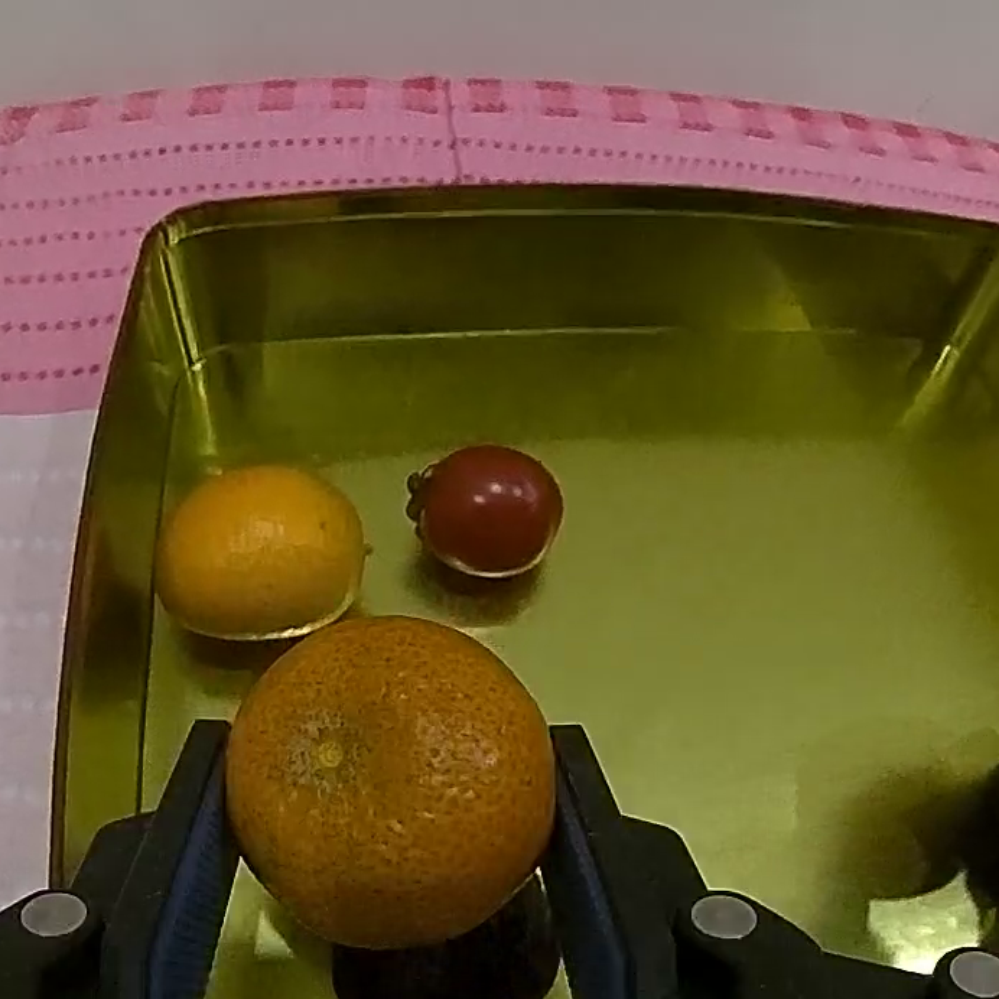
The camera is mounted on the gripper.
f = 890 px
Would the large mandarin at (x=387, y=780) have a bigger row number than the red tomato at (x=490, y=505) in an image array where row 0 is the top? Yes
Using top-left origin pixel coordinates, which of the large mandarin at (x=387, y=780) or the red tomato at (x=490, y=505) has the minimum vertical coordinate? The red tomato
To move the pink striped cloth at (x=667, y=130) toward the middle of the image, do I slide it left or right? Left
